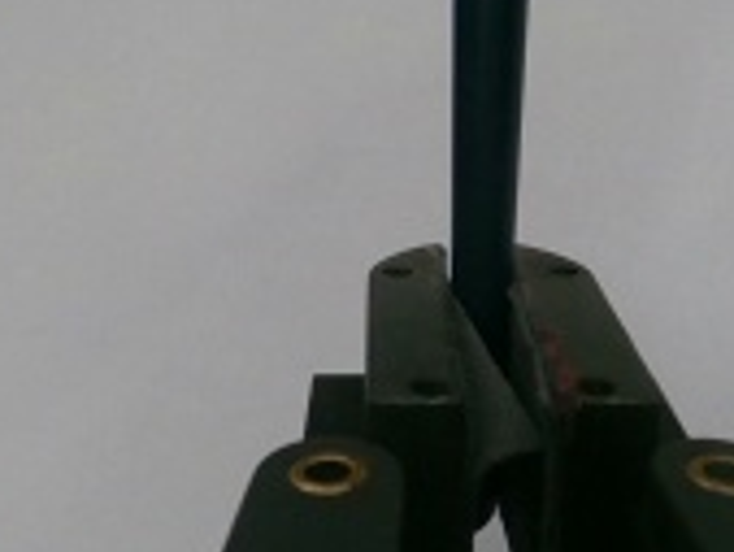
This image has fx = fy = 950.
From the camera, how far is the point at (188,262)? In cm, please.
19 centimeters from the camera.
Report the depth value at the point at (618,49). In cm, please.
Somewhere near 19 centimeters.
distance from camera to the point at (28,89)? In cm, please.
Its depth is about 27 centimeters.
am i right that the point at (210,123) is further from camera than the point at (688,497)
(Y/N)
Y
